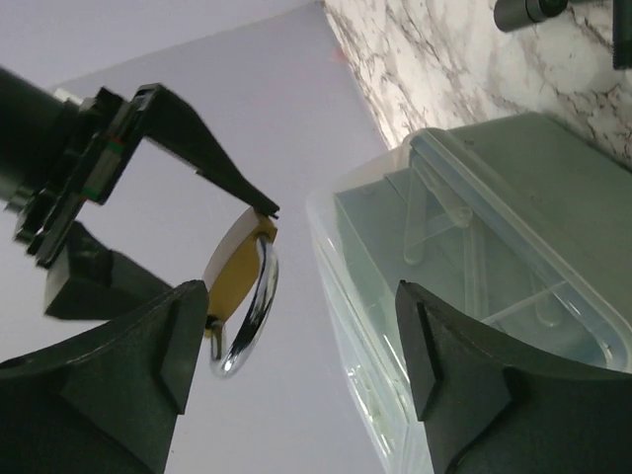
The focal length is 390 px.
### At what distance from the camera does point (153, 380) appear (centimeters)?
Its depth is about 10.0 centimeters.

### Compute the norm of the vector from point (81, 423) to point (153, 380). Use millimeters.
Estimated: 30 millimeters.

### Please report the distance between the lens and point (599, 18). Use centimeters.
Looks like 24.8 centimeters.

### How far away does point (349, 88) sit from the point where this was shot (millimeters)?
Estimated at 690 millimeters.

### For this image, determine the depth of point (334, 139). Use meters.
The depth is 0.672 meters.

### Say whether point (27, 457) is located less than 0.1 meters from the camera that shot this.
yes

